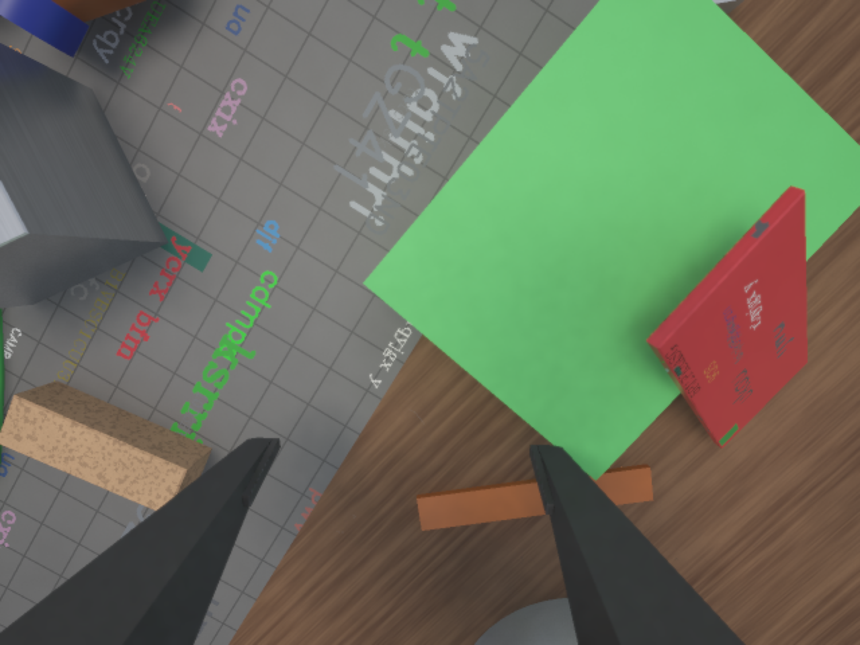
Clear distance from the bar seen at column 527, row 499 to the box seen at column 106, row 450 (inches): 3.8
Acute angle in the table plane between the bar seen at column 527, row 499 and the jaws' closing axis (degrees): 9
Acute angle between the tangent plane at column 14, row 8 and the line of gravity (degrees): 62
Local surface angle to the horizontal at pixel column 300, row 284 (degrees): 0
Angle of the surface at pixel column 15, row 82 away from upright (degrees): 0
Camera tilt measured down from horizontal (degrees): 83
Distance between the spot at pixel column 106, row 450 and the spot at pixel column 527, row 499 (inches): 7.0
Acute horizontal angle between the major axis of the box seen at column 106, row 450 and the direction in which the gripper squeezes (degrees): 24
